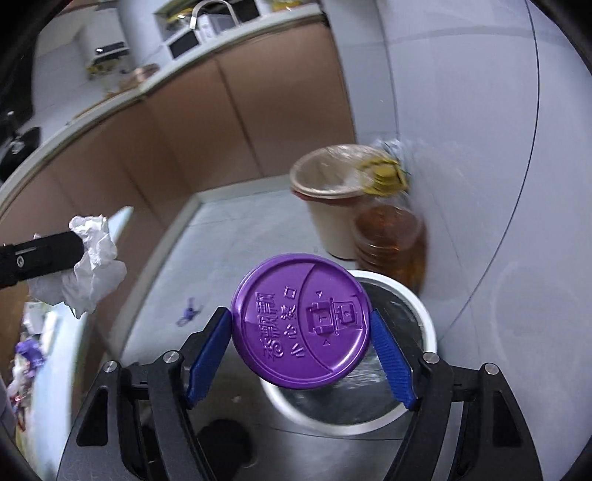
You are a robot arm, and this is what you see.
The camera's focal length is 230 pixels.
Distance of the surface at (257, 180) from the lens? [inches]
41.8 inches.

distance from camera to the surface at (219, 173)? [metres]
1.058 metres.

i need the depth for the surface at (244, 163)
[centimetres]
99.6 centimetres.

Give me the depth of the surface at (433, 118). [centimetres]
28.6 centimetres.

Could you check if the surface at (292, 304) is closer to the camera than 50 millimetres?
No.

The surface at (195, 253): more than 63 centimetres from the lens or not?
Yes.

